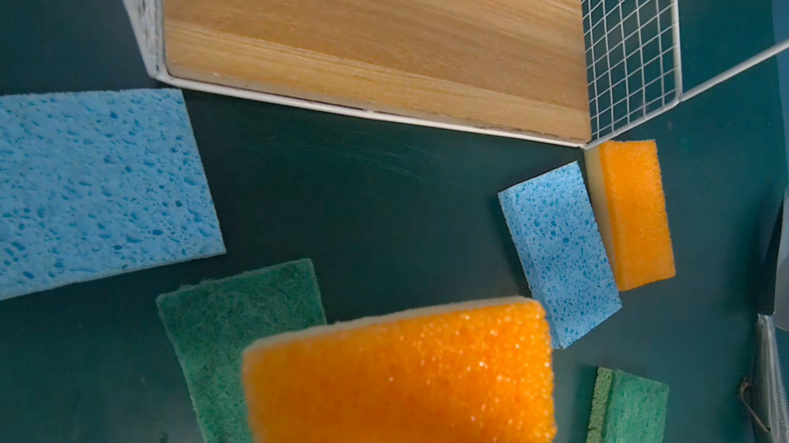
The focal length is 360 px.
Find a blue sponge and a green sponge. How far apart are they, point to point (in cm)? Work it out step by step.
Blue sponge: pixel (545, 206), depth ~ 27.0 cm
Green sponge: pixel (628, 408), depth ~ 29.0 cm
Gap in the image plane ~ 16.5 cm
Depth gap = 29.0 - 27.0 = 2.0 cm
Straight-line distance = sqrt(gap in the image plane**2 + depth gap**2) = sqrt(16.5**2 + 2.0**2) = 16.6 cm
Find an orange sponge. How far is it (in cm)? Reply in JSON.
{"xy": [401, 408], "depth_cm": 7.3}
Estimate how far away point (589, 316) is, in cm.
28.3
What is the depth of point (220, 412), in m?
0.17
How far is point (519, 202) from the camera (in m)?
0.26
